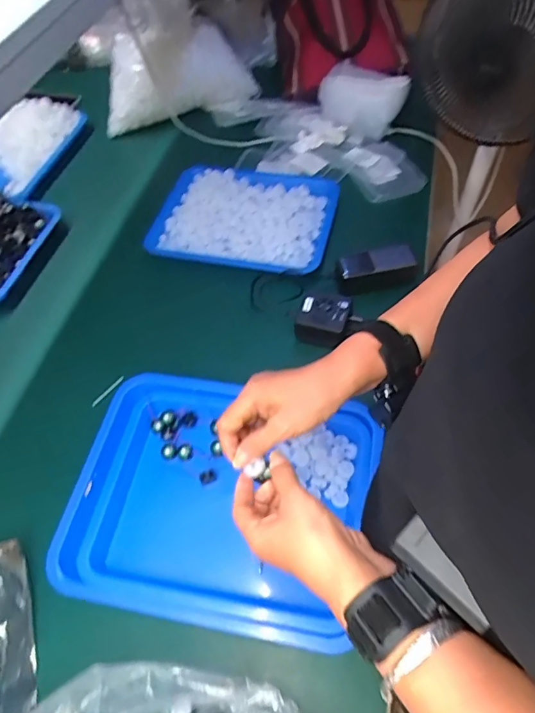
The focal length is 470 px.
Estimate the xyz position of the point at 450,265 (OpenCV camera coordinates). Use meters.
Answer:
(0.168, -0.084, 0.430)

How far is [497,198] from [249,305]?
0.712 m

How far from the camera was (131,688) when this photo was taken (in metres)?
0.470

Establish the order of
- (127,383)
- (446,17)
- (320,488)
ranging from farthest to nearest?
(446,17)
(127,383)
(320,488)

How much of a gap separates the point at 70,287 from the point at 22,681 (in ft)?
2.106

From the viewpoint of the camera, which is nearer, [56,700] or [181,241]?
[56,700]

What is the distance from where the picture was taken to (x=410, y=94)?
951mm

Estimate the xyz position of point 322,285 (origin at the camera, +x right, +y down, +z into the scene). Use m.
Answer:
(0.096, -0.122, 0.803)

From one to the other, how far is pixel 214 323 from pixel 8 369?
414 millimetres

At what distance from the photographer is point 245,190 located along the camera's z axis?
0.927m

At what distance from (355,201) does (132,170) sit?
1.603ft

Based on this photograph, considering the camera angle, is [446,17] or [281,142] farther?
[281,142]

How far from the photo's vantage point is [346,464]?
61.2 cm

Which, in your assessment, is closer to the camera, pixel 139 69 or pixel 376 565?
pixel 376 565

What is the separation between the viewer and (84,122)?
0.968 m

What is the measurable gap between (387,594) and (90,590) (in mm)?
384

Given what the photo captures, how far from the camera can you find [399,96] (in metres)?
0.977

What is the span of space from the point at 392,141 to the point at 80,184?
677mm

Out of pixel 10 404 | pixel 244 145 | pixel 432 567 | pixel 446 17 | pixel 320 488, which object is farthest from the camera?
pixel 244 145

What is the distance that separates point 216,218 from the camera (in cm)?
87.3

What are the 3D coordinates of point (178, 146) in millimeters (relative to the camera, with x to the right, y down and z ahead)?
(-199, -467, 1039)

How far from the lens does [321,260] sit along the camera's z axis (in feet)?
2.702

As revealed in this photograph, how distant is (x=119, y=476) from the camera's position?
63.0cm
